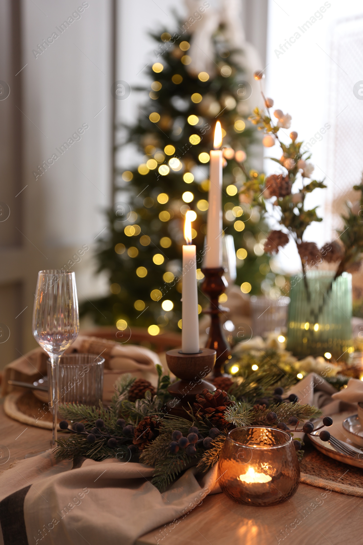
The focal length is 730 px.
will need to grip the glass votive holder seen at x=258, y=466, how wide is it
0.095 meters.
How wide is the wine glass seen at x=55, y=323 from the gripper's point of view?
0.060 meters.
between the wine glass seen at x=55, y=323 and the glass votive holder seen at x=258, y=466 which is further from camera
The wine glass.
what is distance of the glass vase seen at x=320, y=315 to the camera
1.214 meters.
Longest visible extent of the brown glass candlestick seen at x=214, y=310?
0.164 meters.
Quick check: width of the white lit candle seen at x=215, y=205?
0.020 meters.
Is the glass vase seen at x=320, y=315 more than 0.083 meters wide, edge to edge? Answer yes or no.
Yes.
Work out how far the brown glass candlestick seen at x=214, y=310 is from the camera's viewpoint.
1.128 meters.
